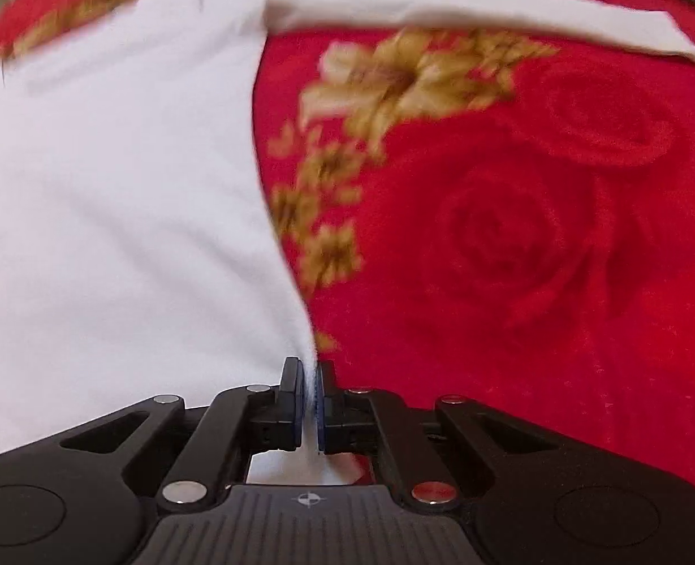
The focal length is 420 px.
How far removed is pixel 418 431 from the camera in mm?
80

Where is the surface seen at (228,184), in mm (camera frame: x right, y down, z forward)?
(-66, -55, 228)

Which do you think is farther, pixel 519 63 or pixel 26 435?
pixel 519 63

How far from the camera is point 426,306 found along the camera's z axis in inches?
7.65

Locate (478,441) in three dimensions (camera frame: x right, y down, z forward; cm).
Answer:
(2.5, 3.0, 7.4)

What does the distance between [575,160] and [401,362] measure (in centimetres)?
16.9

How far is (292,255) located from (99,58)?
327 mm

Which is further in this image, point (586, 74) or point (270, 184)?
point (586, 74)

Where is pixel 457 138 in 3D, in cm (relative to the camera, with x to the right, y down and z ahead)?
(6.8, -8.6, 24.1)

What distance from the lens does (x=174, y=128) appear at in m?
0.26

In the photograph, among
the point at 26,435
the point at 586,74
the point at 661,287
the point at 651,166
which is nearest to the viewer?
the point at 26,435

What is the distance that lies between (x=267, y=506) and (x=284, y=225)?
0.581 ft

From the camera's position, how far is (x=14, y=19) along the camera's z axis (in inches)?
22.83

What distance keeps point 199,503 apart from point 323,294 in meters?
0.15

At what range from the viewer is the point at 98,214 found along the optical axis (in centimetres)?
23.0

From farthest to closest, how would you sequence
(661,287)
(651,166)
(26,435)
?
(651,166), (661,287), (26,435)

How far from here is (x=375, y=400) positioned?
9.7 cm

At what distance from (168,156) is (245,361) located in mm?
149

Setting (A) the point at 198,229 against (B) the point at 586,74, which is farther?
(B) the point at 586,74

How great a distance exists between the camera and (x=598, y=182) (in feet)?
0.72

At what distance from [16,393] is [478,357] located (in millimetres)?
245

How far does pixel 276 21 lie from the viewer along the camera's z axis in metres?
0.31

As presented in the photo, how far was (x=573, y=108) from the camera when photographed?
0.825 feet
